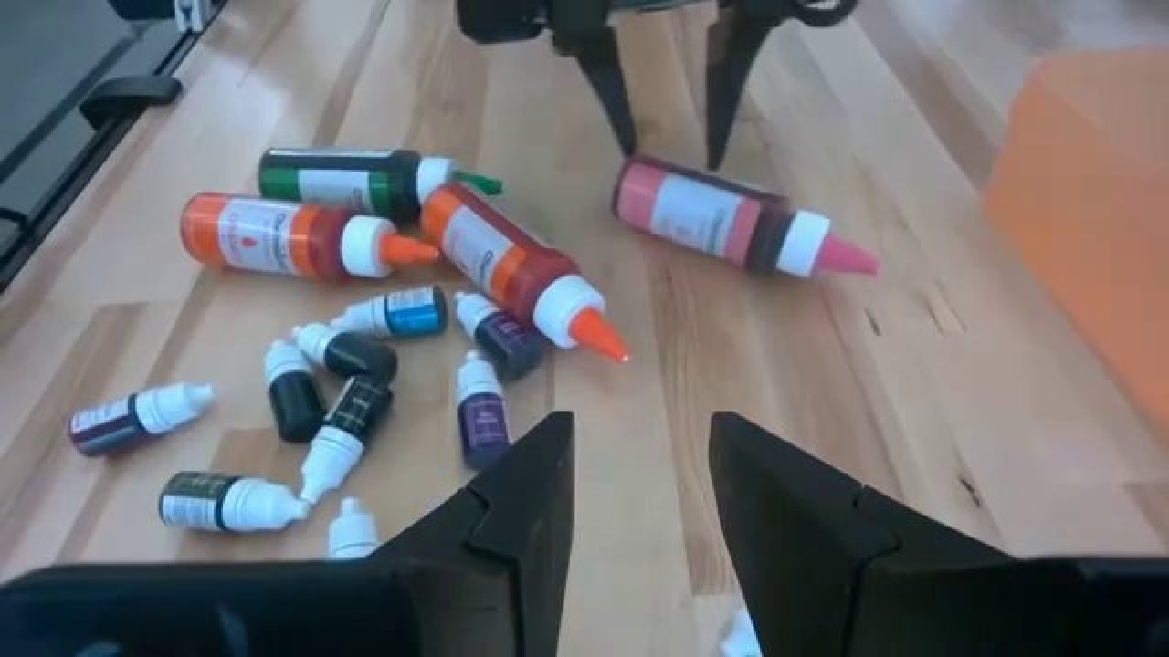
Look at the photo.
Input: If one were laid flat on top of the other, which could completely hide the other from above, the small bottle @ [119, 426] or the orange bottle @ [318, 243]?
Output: The orange bottle
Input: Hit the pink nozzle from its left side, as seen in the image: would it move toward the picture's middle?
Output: No
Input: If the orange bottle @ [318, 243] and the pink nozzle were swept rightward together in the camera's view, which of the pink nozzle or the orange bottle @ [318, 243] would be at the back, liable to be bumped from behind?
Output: The orange bottle
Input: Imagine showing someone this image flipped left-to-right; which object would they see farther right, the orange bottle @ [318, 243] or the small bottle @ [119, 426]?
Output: The small bottle
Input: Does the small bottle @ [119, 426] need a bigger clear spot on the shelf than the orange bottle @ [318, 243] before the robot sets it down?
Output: No
